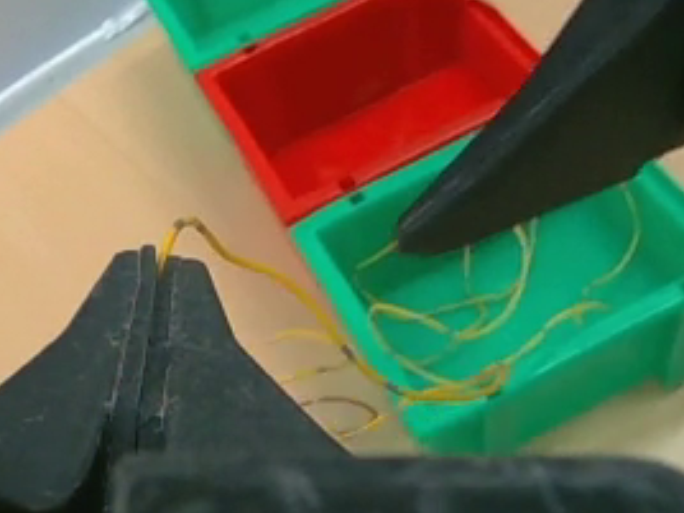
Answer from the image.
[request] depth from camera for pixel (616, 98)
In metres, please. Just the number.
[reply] 0.21
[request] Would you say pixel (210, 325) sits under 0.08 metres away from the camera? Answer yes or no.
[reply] no
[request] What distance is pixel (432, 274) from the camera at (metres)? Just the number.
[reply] 0.52
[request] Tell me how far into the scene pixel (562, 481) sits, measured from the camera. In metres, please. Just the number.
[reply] 0.04
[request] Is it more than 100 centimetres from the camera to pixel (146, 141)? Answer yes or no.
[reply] no
